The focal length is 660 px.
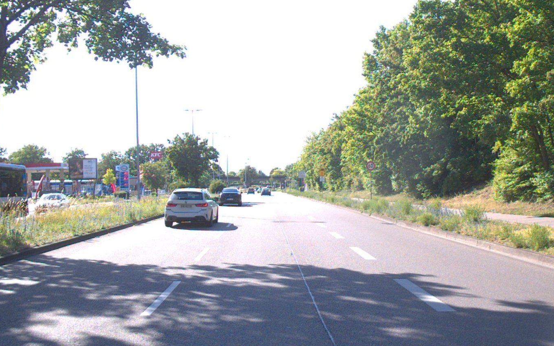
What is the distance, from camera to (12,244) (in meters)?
15.0

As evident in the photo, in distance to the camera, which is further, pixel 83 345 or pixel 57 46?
pixel 57 46

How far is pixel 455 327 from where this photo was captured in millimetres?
7119

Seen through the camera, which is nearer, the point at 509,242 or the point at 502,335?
the point at 502,335

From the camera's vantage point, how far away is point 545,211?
23.7m

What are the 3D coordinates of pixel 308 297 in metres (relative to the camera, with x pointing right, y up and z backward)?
(0.44, -1.67, -9.19)

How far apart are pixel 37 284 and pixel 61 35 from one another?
12.0 metres

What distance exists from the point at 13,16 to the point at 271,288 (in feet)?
40.9

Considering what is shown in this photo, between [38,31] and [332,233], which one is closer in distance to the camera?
[38,31]

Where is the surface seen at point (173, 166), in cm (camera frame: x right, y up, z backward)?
(-1057, 60, -6808)

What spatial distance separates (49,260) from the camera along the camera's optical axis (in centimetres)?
1412

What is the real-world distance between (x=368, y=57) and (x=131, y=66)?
34.8 metres

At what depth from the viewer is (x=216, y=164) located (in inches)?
2891

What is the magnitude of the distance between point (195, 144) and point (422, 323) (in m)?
59.5

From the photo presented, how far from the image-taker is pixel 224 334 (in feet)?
22.8

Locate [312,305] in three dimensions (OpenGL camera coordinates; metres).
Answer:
(0.46, -1.65, -8.50)

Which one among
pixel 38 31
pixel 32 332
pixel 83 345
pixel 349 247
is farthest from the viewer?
pixel 38 31

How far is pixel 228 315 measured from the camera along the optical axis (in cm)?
795

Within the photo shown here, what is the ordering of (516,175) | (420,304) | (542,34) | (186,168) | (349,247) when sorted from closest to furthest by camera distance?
1. (420,304)
2. (349,247)
3. (542,34)
4. (516,175)
5. (186,168)

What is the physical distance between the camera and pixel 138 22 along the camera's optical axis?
61.4 feet

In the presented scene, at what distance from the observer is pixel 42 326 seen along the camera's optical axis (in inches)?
294

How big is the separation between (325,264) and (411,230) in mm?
10924

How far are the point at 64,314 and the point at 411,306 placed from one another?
171 inches
